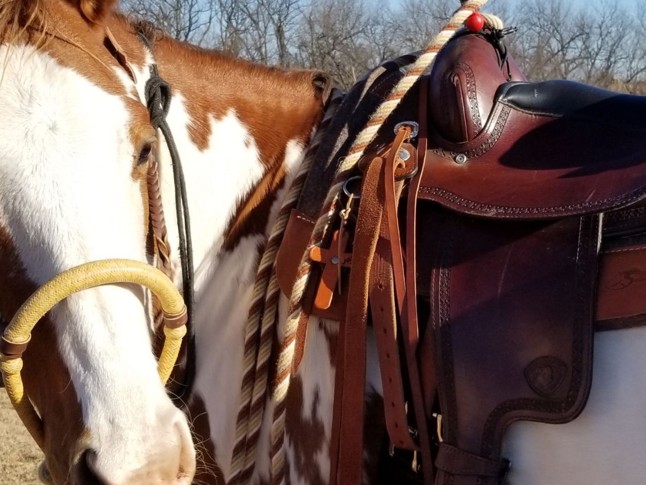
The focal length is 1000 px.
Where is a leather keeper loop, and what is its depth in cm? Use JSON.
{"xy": [468, 462], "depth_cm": 120.7}
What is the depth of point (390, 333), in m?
1.270
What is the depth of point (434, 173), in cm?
131.8
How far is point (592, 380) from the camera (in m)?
1.175
